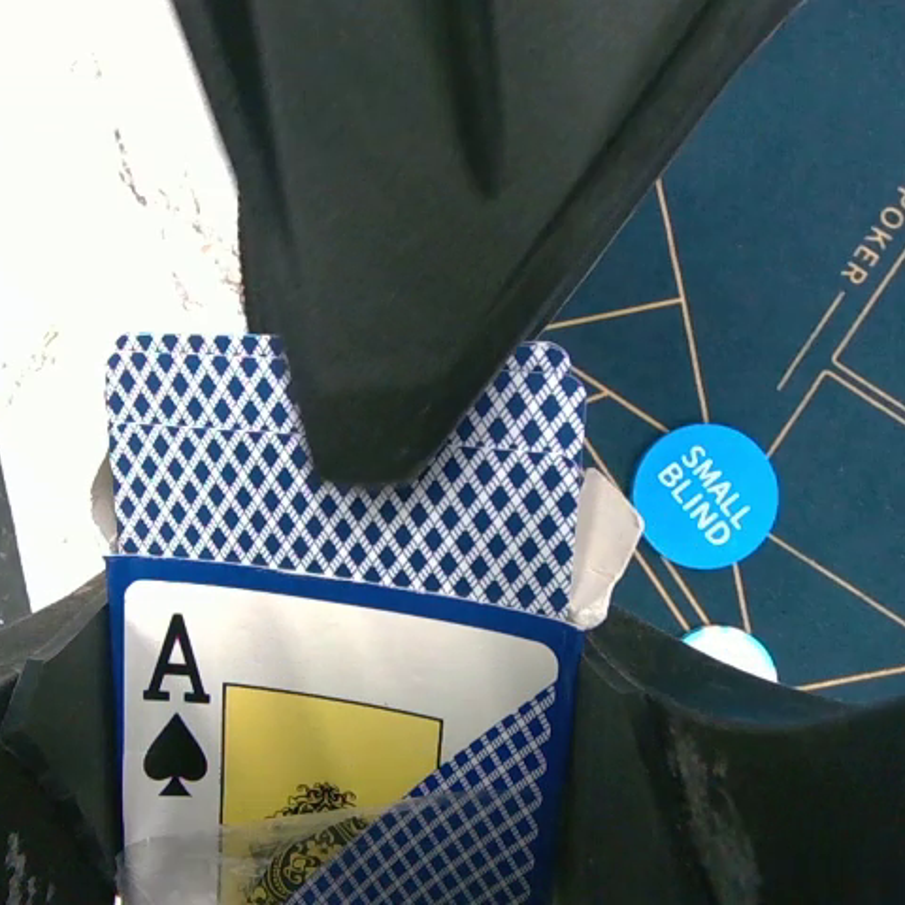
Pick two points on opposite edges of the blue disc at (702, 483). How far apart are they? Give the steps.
Real span ≈ 4.9 cm
Opposite edges: (683, 429), (731, 564)
Span in the image = sqrt((731 - 683)^2 + (564 - 429)^2) = 143 px
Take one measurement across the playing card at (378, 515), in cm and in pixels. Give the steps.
Real span ≈ 6.1 cm
Opposite edges: (115, 487), (572, 537)
Span in the image = sqrt((572 - 115)^2 + (537 - 487)^2) = 460 px
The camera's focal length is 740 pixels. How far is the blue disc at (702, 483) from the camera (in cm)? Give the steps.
Distance = focal length * real span / span in the image = 740 * 4.9 / 143 = 25.4 cm
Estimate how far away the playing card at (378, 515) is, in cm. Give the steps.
Distance = focal length * real span / span in the image = 740 * 6.1 / 460 = 9.8 cm
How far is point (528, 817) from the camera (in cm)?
9.7
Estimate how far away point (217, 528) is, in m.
0.100
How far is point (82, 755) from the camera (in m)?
0.093
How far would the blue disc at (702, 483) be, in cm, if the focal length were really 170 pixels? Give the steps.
Distance = focal length * real span / span in the image = 170 * 4.9 / 143 = 5.8 cm
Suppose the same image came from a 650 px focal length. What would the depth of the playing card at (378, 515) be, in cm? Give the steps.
Distance = focal length * real span / span in the image = 650 * 6.1 / 460 = 8.6 cm
